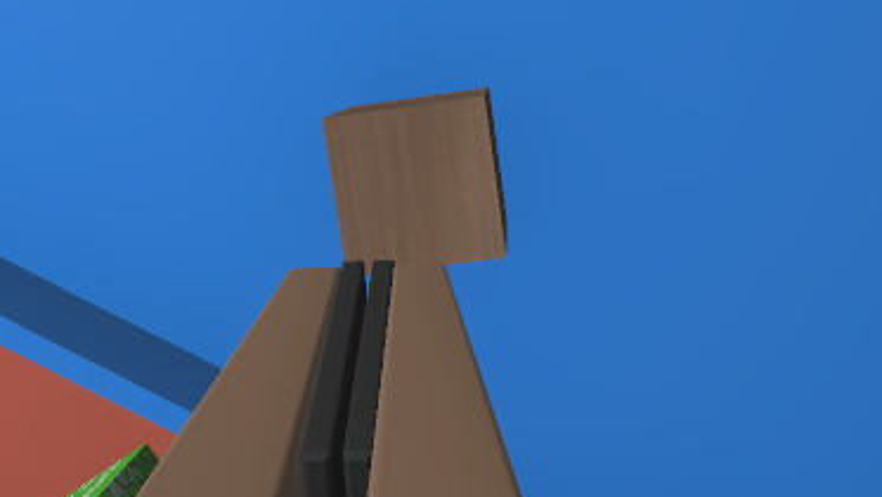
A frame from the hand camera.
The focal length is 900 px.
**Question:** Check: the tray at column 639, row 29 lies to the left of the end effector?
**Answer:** no

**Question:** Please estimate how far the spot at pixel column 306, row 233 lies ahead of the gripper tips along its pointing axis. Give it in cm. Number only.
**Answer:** 7.5

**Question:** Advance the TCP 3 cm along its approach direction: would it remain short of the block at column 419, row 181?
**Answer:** yes

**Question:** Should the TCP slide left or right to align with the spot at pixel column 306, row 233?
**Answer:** left

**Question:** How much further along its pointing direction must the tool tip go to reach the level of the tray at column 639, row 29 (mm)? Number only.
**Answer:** 80

